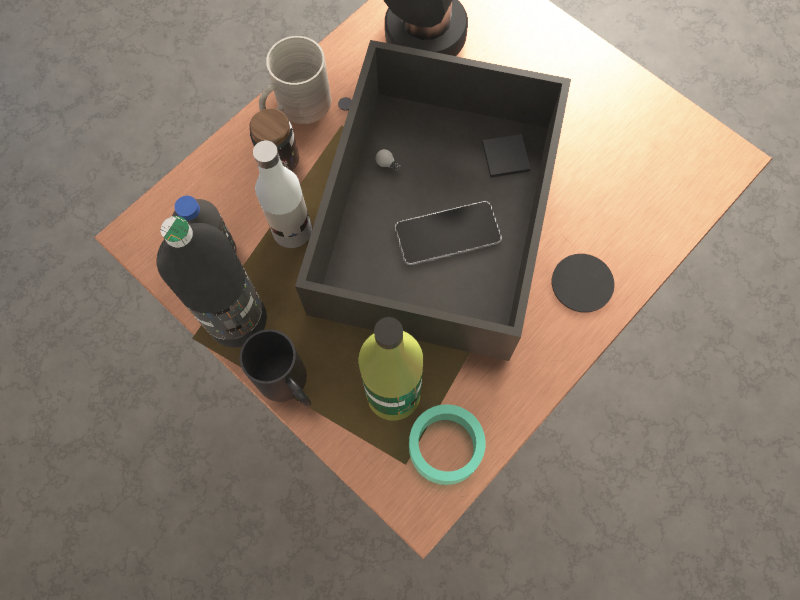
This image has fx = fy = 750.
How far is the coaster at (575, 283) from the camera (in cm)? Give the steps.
Actual span ≈ 9.0 cm
Endpoints: (552, 283), (613, 283)
Span in the image = 613 − 552 = 61 px
Depth = focal length × actual span / span in the image = 750 × 9.0 / 61 = 110.7 cm
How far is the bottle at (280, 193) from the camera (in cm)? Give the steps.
Actual span ≈ 5.7 cm
Endpoints: (259, 200), (300, 187)
Span in the image = √((300 − 259)² + (200 − 187)²) = 43 px
Depth = focal length × actual span / span in the image = 750 × 5.7 / 43 = 99.4 cm
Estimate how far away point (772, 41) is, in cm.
203.4
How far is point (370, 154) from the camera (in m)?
1.184
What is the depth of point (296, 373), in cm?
99.1
